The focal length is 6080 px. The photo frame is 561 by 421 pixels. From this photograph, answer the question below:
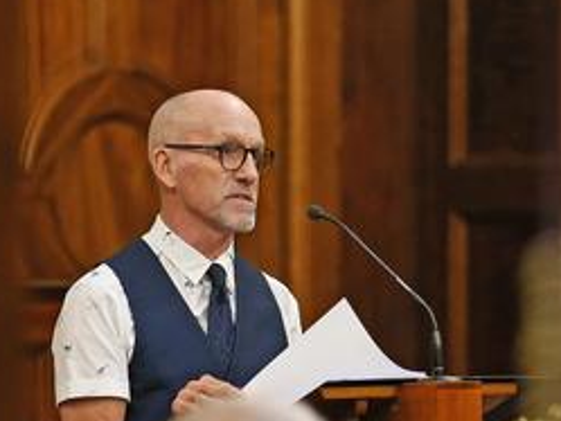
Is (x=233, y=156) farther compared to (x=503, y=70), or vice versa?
(x=503, y=70)

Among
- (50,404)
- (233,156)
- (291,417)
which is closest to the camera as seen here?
(291,417)

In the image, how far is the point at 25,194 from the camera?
1342 cm

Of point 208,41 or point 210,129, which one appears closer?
point 210,129

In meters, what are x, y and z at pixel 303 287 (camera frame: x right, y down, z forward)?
(0.05, 0.18, 14.16)

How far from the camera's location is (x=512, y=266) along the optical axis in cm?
1444

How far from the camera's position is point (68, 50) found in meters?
13.8

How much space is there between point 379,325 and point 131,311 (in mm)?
4008

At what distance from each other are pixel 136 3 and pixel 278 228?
657 mm

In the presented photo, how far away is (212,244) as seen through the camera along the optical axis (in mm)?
10854

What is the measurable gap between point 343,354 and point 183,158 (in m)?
1.16

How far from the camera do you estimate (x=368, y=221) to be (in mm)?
14518

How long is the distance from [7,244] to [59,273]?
944 cm

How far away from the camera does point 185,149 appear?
35.9 ft

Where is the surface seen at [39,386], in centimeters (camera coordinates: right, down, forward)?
(-54, 39, 1354)

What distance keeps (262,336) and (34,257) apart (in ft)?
9.30

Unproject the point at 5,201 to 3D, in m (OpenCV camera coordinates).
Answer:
(-0.19, -0.01, 4.20)

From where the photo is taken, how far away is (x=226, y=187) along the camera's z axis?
10817 mm

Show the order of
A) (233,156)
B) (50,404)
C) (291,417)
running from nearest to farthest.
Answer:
(291,417), (233,156), (50,404)

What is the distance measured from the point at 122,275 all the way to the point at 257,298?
0.47 m

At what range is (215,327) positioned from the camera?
10.7 meters

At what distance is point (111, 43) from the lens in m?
13.9
